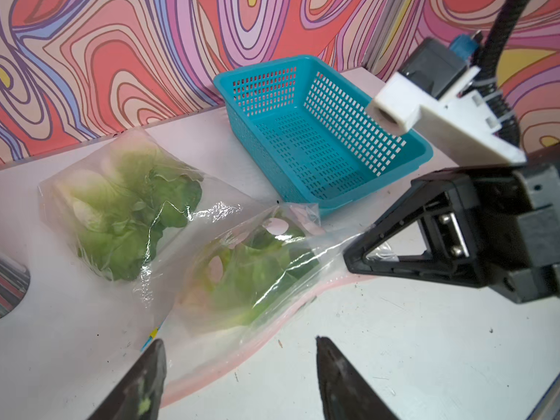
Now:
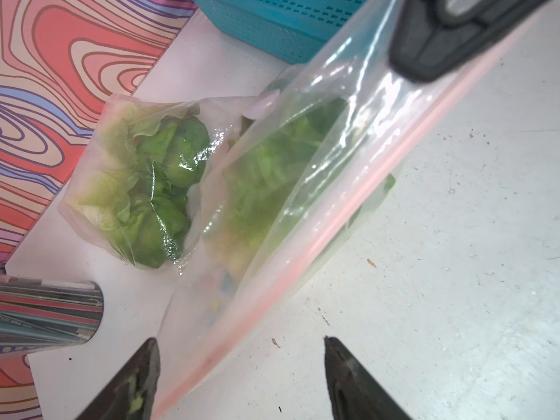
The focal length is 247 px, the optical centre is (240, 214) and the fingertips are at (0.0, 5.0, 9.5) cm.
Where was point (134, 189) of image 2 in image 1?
[137, 211]
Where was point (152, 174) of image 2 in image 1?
[151, 206]
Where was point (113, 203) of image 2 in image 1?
[110, 212]
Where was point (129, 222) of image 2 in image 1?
[118, 233]
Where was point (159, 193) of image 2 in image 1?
[149, 222]
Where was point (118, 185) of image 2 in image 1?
[118, 199]
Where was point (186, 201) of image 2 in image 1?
[160, 237]
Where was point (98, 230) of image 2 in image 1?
[78, 224]
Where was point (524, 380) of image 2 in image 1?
out of view
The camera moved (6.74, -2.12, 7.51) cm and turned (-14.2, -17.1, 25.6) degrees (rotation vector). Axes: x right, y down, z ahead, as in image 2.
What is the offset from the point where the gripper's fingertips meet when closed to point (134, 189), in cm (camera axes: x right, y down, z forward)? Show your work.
Match in image 1: (137, 211)
Lens distortion: small
Without the rotation = (137, 211) rotated by (14.2, 17.1, -25.6) degrees = (208, 180)
Disparity in x = 208 - 134 = 74 px
Pixels from centre = 208 - 240 = -32 px
Depth = (focal length × move right - pixels from centre × move ahead) / disparity = (247 × 6.74 - (-32) × 7.51) / 74 = (1664.78 - (-240.32)) / 74 = 1905.1 / 74 = 25.7 cm
Right of the camera = (x - centre x) × depth / focal length = (134 - 240) × 25.7 / 247 = -11.0 cm
Down from the camera = (y - centre y) × depth / focal length = (189 - 214) × 25.7 / 247 = -2.6 cm
Offset = (right, down, depth) - fingertips = (-11.0, -2.6, 25.7) - (0.0, 5.0, 9.5) = (-11.0, -7.6, 16.2) cm
Between the fingers? no
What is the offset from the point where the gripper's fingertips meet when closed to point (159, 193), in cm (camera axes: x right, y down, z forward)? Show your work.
Match in image 1: (149, 222)
Lens distortion: small
Without the rotation = (149, 222) rotated by (14.2, 17.1, -25.6) degrees = (223, 184)
Disparity in x = 223 - 159 = 64 px
Pixels from centre = 223 - 240 = -17 px
Depth = (focal length × move right - pixels from centre × move ahead) / disparity = (247 × 6.74 - (-17) × 7.51) / 64 = (1664.78 - (-127.67)) / 64 = 1792.45 / 64 = 28.0 cm
Right of the camera ≈ -9.2 cm
Down from the camera ≈ -2.2 cm
Offset = (right, down, depth) - fingertips = (-9.2, -2.2, 28.0) - (0.0, 5.0, 9.5) = (-9.2, -7.2, 18.5) cm
Between the fingers? no
